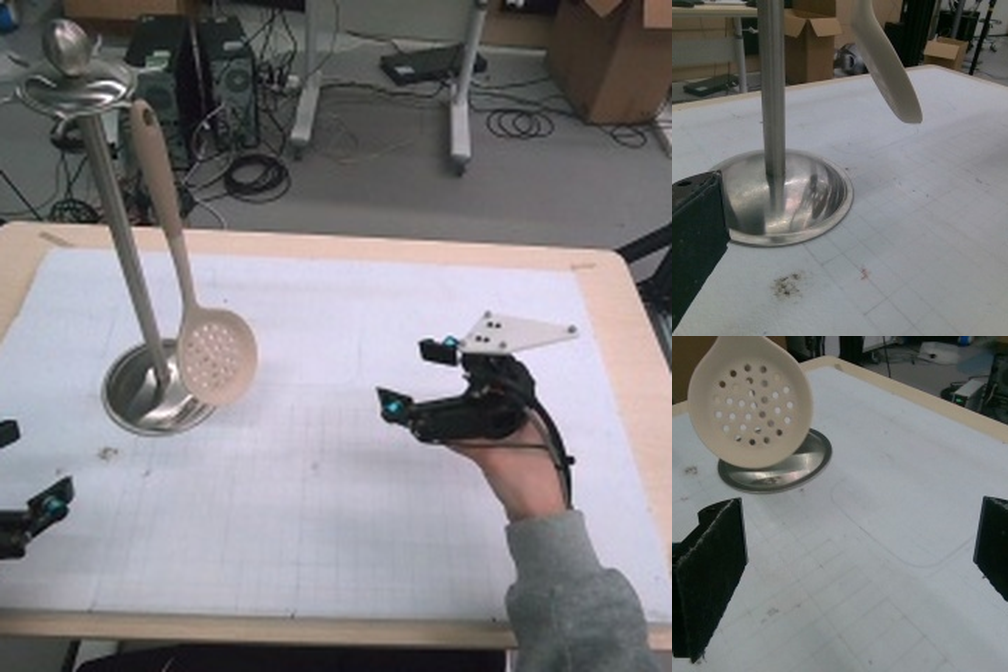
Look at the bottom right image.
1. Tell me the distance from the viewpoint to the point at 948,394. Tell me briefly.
2001 mm, roughly.
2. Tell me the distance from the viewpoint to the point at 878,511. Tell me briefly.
315 mm, roughly.
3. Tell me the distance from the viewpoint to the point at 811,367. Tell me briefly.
673 mm, roughly.
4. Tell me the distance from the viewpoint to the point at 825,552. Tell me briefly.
281 mm, roughly.
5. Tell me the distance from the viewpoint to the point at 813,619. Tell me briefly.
234 mm, roughly.
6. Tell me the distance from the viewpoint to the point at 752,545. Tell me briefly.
290 mm, roughly.
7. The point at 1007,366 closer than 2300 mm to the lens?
yes
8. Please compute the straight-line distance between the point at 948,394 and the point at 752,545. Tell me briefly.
My estimate is 2030 mm.
